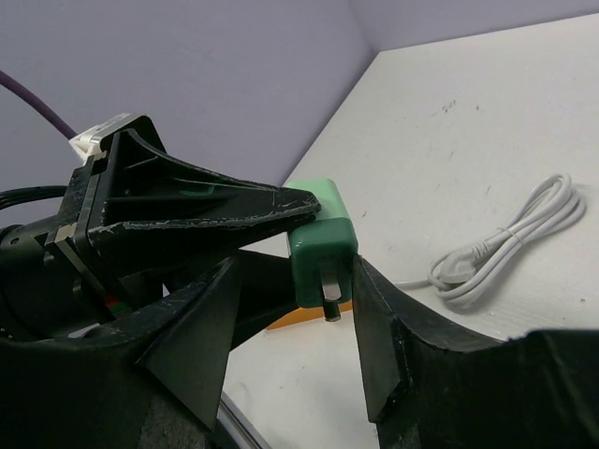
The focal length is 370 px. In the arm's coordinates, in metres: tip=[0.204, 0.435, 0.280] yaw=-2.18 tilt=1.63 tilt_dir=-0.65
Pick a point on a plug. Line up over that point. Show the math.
Plug: at (323, 243)
Where the gripper would land: (293, 268)
Offset right in the picture ≈ 0.017 m
Offset up in the picture ≈ 0.001 m
Picture right, in the arm's axes = (cos(yaw), sin(yaw)) = (cos(-2.18), sin(-2.18)) = (-0.572, -0.820)
Picture up, in the arm's axes = (-sin(yaw), cos(yaw)) = (0.820, -0.572)
Move = offset right × picture right + offset up × picture up = 0.017 × (-0.572, -0.820) + 0.001 × (0.820, -0.572) = (-0.009, -0.015) m
New position = tip + move = (0.204, 0.435) + (-0.009, -0.015) = (0.195, 0.420) m
Length of the move = √((-0.009)² + (-0.015)²) = 0.017 m
Lined up before the move (within 0.02 m)? 0.017 < 0.02, so yes
